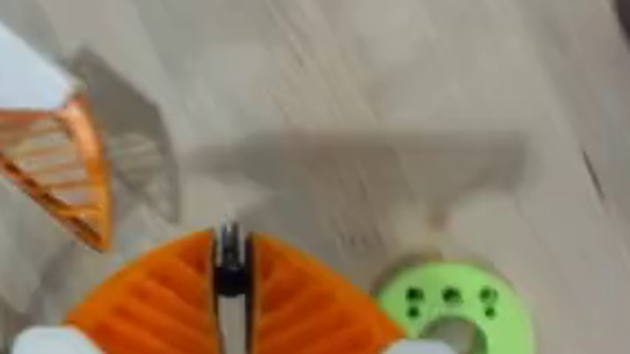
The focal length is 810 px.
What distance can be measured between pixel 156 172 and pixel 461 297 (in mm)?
178

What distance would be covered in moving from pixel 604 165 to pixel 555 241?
0.048 metres

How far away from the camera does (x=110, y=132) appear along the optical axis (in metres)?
0.442

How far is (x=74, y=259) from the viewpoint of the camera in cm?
44.3

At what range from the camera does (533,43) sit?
17.94 inches

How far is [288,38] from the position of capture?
1.464ft

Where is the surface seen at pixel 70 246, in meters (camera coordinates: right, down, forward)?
(-0.137, 0.038, 0.442)

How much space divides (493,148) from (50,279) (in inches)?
10.04

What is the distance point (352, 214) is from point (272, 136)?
6.2 cm

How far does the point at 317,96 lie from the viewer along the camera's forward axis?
0.449m

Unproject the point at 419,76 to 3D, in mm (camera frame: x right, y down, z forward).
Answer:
(55, -53, 452)

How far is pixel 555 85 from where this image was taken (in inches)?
18.02

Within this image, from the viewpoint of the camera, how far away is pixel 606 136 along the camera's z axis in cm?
46.1

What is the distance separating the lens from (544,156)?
0.459 meters

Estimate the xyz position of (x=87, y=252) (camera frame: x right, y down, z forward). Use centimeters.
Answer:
(-12.7, 4.2, 44.4)

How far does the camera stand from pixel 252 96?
44.6cm

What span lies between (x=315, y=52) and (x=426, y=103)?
0.066 meters

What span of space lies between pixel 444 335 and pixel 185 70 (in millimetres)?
204
